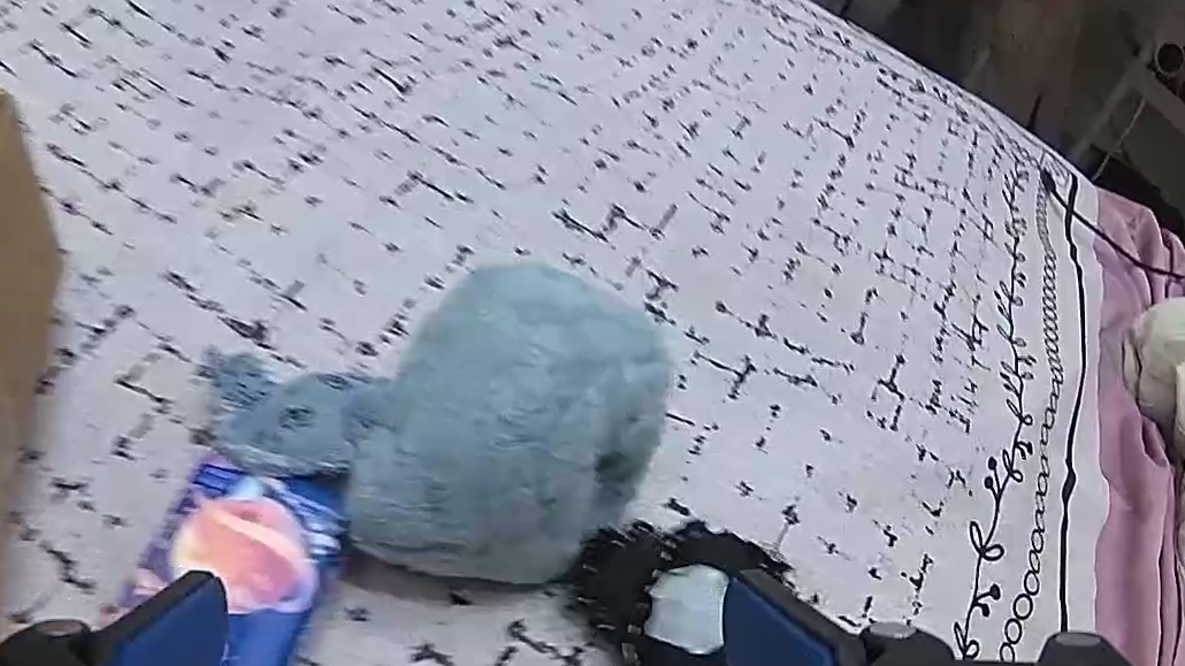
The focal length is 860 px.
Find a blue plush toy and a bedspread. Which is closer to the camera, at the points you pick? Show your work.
Blue plush toy: at (515, 428), depth ≈ 20.8 cm
Bedspread: at (316, 81), depth ≈ 39.2 cm
Depths: 20.8 < 39.2
Closer to the camera: blue plush toy
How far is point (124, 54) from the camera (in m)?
0.39
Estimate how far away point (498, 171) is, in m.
0.37
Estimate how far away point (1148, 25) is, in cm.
70.4
